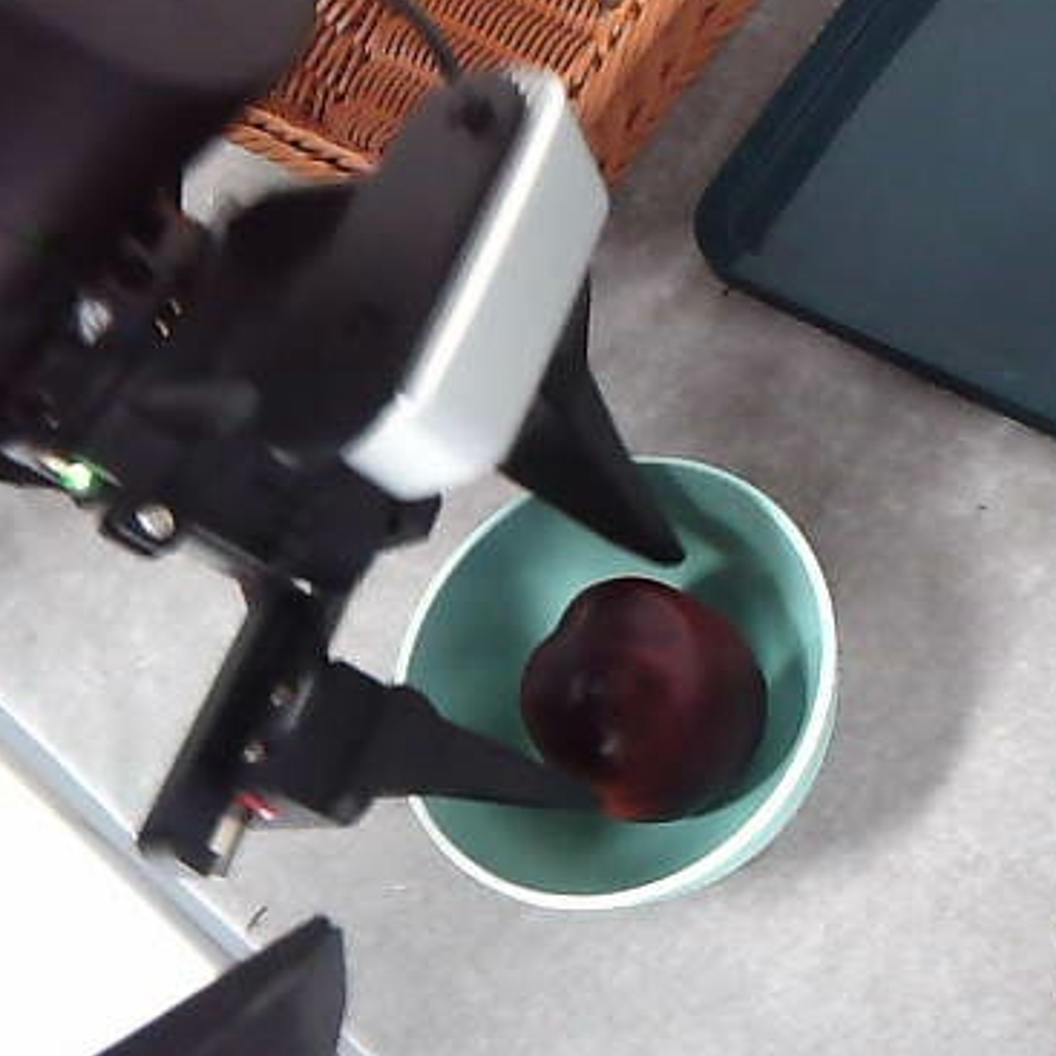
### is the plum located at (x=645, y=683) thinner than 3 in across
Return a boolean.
True

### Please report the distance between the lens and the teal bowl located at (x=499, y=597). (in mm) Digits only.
352

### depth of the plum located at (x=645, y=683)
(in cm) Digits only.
30.8

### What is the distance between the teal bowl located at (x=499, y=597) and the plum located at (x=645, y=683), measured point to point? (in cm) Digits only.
6.5

